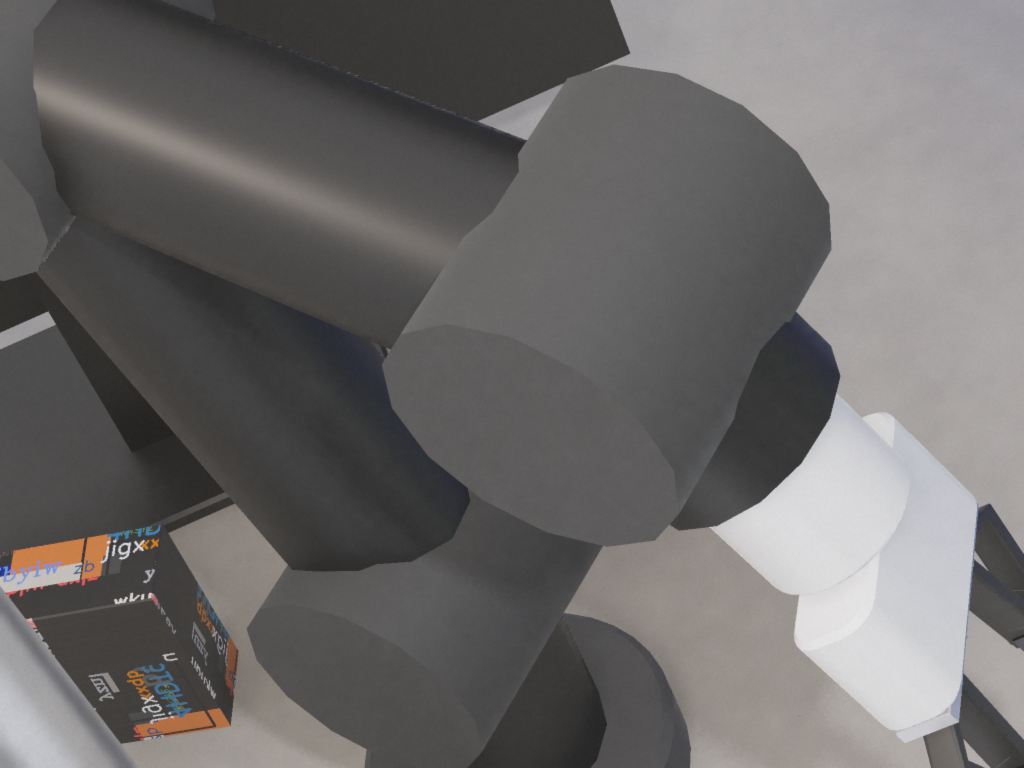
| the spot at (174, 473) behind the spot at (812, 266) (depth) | 55.3 centimetres |
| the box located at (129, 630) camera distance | 151.3 centimetres |
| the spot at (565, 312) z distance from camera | 104.8 centimetres |
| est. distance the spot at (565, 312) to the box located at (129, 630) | 51.9 centimetres |
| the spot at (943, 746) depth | 116.6 centimetres |
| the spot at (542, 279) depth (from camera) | 105.5 centimetres |
